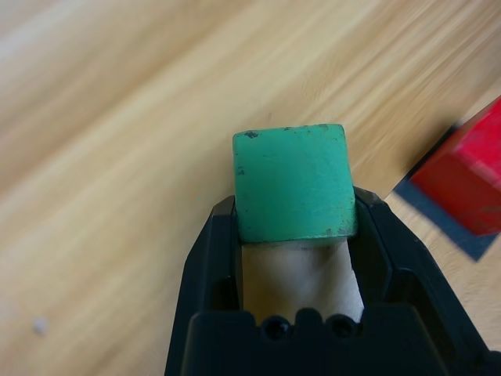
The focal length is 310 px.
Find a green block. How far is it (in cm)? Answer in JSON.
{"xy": [293, 182], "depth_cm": 10.8}
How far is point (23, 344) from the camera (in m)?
0.130
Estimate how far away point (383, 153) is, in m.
0.161
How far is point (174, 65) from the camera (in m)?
0.180
